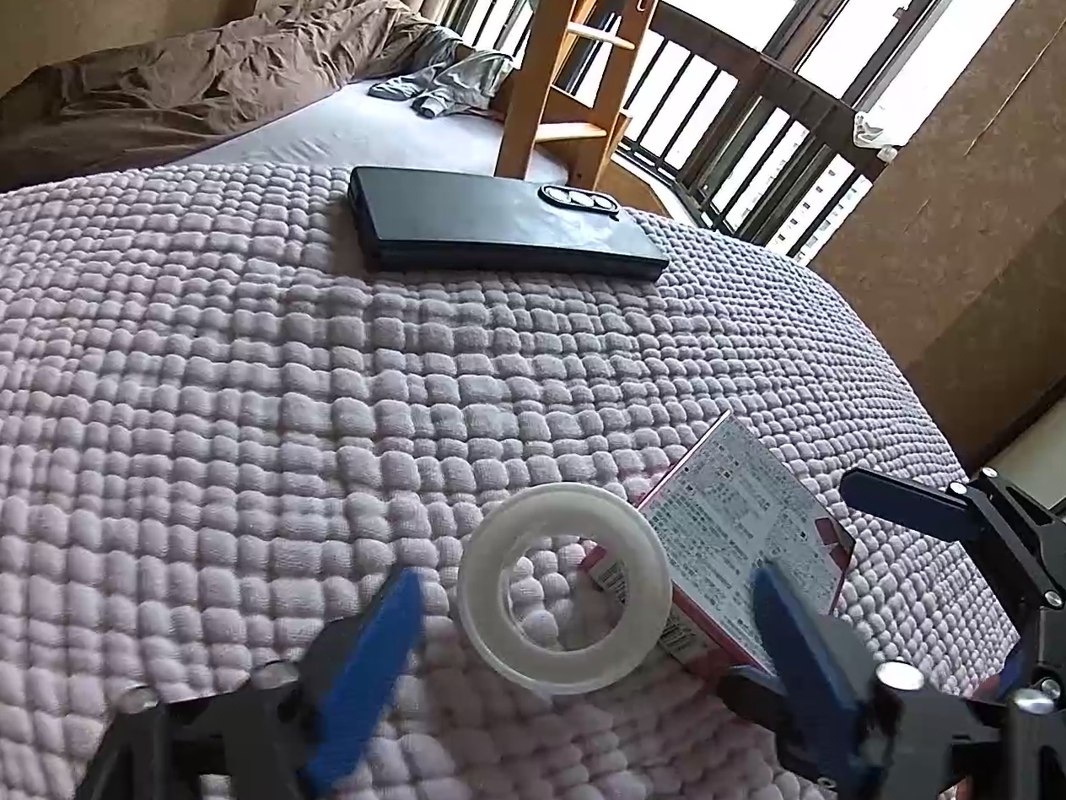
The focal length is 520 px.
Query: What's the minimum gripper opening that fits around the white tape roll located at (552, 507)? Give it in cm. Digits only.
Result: 4.7
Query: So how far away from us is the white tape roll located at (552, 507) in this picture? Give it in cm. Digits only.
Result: 11.6
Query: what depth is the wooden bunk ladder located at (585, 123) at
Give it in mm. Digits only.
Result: 1215
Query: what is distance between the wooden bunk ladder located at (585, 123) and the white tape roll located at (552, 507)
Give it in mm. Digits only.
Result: 1416
